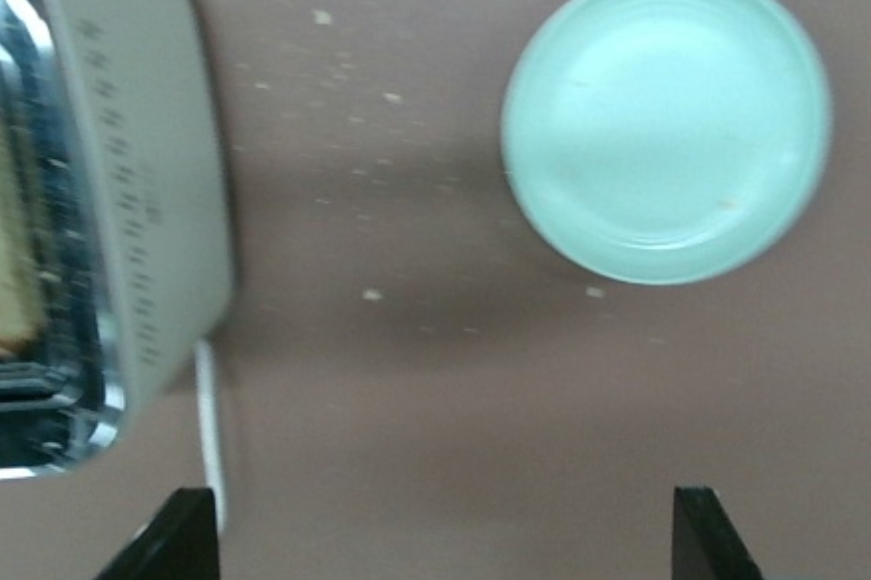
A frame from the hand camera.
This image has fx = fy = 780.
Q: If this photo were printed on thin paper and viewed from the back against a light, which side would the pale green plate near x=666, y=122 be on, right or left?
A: Left.
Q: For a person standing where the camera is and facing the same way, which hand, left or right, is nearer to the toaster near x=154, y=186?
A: Left.
